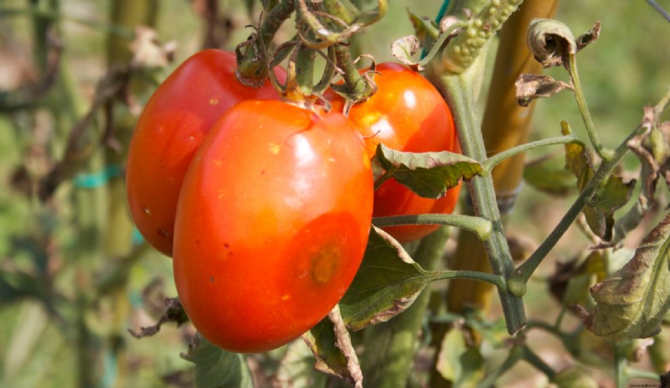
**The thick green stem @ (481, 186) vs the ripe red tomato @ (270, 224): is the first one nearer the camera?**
No

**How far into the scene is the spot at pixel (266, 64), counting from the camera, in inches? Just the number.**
14

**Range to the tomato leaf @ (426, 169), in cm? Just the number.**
35

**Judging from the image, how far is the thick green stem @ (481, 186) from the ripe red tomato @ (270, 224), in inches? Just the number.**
3

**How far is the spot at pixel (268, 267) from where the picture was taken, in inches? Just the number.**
13

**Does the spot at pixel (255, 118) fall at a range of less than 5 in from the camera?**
No

